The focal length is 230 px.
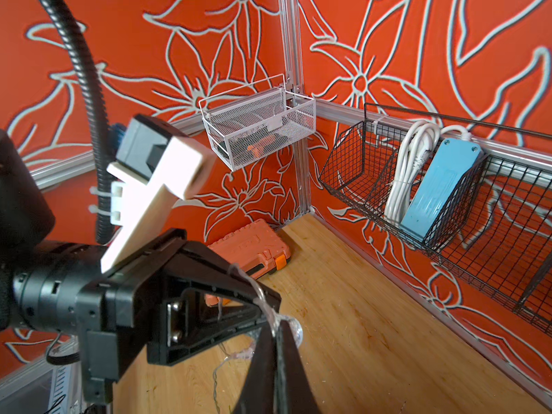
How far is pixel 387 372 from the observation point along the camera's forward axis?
49.4 centimetres

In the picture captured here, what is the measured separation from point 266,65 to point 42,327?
25.56 inches

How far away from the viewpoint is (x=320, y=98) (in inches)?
24.95

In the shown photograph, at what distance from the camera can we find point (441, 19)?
34.4cm

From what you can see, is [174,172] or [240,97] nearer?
[174,172]

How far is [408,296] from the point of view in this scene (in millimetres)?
605

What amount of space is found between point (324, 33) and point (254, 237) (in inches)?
21.94

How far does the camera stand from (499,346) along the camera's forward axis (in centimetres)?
49.0

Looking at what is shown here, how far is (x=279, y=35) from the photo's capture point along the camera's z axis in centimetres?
60.3

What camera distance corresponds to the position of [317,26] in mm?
541

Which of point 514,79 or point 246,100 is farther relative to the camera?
point 246,100

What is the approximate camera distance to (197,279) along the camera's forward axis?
0.486 ft

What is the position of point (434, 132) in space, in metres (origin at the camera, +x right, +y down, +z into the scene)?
(0.252, -0.111, 0.366)

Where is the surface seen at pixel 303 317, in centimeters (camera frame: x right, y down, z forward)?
(7.0, 26.5, 60.5)

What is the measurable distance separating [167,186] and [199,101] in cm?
46.8

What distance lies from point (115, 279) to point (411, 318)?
63.8 centimetres

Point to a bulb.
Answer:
[294,330]

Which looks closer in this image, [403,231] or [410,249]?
[403,231]
